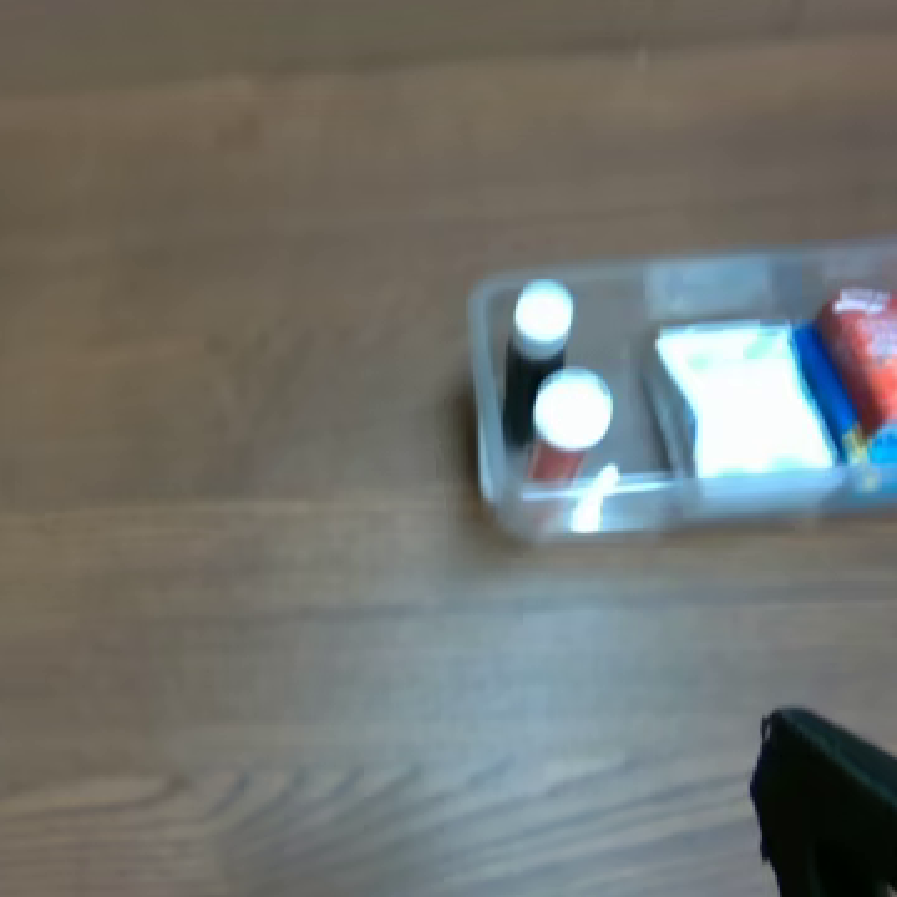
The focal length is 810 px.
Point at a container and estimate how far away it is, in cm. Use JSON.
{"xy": [631, 494], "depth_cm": 42.3}
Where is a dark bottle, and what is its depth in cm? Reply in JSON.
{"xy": [544, 312], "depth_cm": 42.3}
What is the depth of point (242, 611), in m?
0.483
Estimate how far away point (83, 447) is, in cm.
53.2
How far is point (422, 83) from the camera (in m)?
0.652
